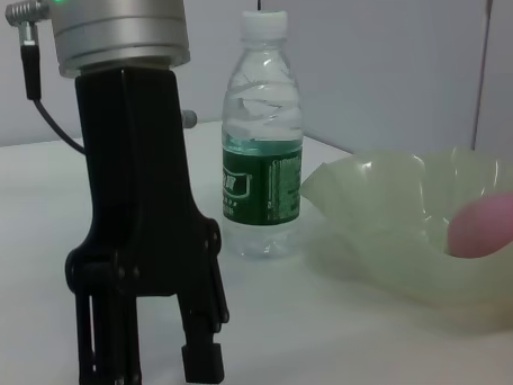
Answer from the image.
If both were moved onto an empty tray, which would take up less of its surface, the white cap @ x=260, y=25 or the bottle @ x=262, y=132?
The white cap

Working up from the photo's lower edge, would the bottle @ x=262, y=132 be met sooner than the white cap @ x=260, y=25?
Yes

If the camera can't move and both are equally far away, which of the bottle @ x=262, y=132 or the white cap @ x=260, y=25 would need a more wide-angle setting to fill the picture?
The bottle

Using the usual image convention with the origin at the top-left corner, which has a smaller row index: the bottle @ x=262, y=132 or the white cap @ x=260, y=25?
The white cap

